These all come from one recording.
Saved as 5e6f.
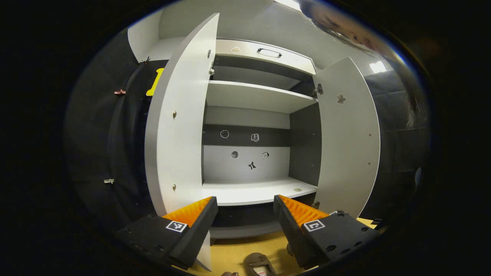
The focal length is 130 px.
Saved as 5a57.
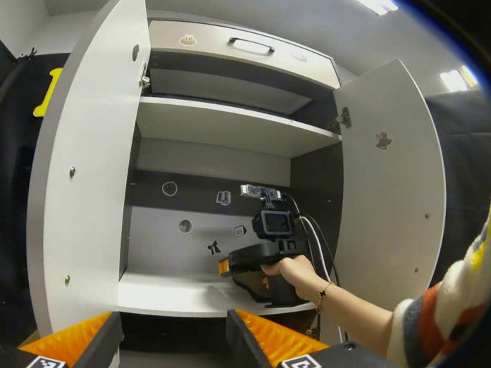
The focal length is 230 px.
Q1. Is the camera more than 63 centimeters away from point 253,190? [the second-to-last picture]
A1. No.

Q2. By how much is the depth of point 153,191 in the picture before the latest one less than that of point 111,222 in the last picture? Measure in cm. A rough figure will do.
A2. 19 centimeters.

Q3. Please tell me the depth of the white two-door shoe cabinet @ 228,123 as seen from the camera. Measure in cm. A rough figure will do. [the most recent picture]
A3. 50 centimeters.

